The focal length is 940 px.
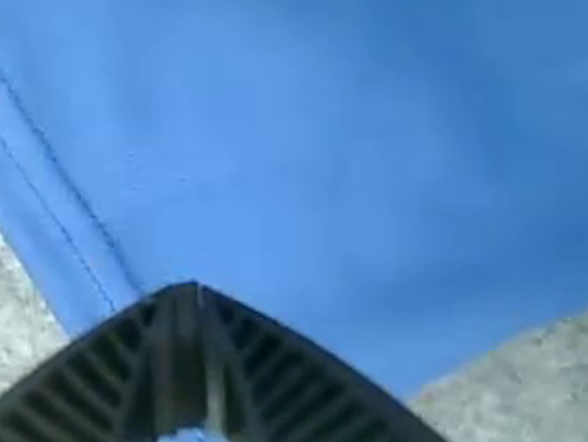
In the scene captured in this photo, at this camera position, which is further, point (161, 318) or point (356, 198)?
point (356, 198)

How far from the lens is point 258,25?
0.620 feet

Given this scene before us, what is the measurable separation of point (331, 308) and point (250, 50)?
0.195ft

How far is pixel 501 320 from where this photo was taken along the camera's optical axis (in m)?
0.21

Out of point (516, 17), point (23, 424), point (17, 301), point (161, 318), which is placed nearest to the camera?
point (23, 424)

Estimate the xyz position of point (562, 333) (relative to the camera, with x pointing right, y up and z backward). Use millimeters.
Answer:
(58, -24, -209)

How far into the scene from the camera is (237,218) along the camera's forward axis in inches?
7.95

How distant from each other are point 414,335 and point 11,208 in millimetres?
93

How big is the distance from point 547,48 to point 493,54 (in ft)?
0.04

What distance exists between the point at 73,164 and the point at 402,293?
0.251 feet

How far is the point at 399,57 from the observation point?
0.626 ft

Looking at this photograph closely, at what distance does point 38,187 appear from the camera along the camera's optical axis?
0.661 feet

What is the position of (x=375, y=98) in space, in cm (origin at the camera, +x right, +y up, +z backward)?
(1.7, 2.5, -19.4)

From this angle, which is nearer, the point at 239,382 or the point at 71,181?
the point at 239,382

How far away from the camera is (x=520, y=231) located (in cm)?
20.1

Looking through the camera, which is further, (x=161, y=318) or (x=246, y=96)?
(x=246, y=96)

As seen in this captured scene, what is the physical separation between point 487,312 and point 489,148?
0.120 feet

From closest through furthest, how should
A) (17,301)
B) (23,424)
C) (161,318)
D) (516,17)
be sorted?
(23,424) < (161,318) < (516,17) < (17,301)

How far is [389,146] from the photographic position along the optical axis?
0.20 m

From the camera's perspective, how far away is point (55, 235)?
20.4 cm

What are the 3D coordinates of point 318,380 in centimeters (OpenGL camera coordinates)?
(0.3, -1.8, -11.0)

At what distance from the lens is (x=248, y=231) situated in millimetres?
203

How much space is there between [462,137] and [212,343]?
9.4 cm
